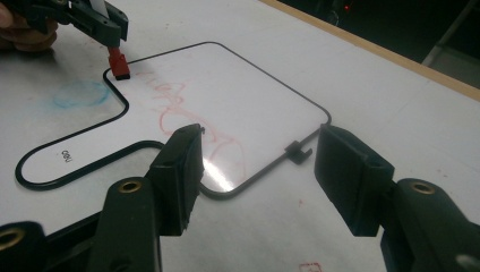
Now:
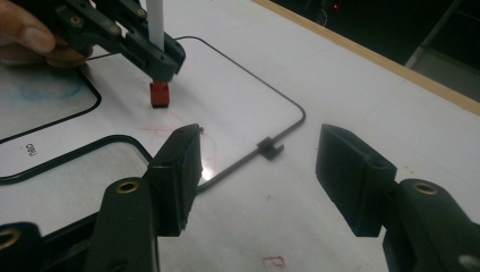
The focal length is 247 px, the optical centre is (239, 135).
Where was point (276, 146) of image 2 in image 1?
[304, 150]
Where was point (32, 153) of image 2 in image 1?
[67, 159]
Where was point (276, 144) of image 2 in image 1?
[304, 148]
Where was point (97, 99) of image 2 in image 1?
[125, 105]
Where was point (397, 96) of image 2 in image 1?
[423, 97]
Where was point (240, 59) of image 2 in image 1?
[261, 63]
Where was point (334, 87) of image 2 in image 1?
[357, 89]
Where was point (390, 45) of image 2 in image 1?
[404, 45]
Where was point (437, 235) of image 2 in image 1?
on the gripper
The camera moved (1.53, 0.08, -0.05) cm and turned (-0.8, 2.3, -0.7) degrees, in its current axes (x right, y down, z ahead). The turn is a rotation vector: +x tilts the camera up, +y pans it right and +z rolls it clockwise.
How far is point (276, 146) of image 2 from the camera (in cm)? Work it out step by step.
Same point in image 1: (304, 150)
Lens distortion: small
Without the rotation = (304, 150) rotated by (0.8, -2.3, 0.7) degrees = (293, 147)
Disparity in x = 293 - 276 = 17 px
Pixels from centre = 293 - 239 = 54 px
Depth = (focal length * move right - pixels from centre * move ahead) / disparity = (247 * 1.53 - 54 * (-0.05)) / 17 = (377.91 - (-2.7)) / 17 = 380.61 / 17 = 22.4 cm
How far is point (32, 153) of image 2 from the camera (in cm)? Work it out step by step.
Same point in image 1: (67, 159)
Lens distortion: small
Without the rotation = (67, 159) rotated by (0.8, -2.3, 0.7) degrees = (52, 154)
Disparity in x = 52 - 32 = 20 px
Pixels from centre = 52 - 239 = -187 px
Depth = (focal length * move right - pixels from centre * move ahead) / disparity = (247 * 1.53 - (-187) * (-0.05)) / 20 = (377.91 - 9.35) / 20 = 368.56 / 20 = 18.4 cm
